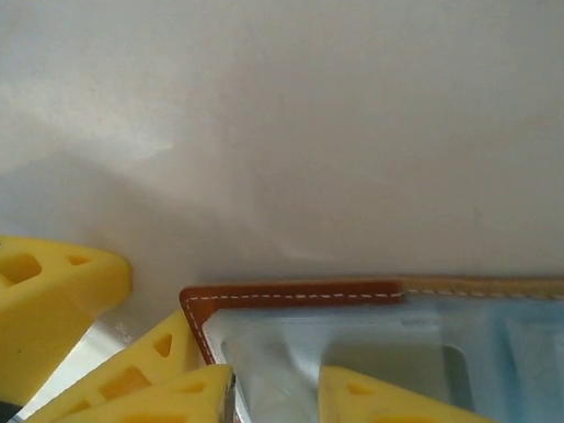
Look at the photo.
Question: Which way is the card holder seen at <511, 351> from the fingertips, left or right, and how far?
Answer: It comes to 43 millimetres right.

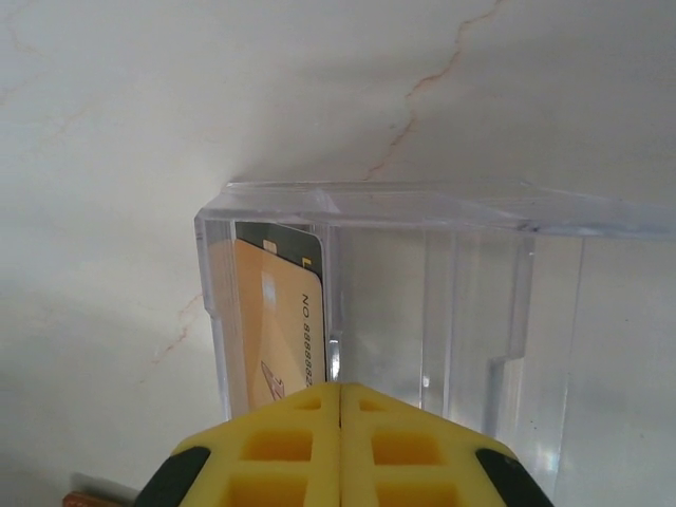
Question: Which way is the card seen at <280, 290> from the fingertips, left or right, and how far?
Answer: It comes to 16 millimetres left.

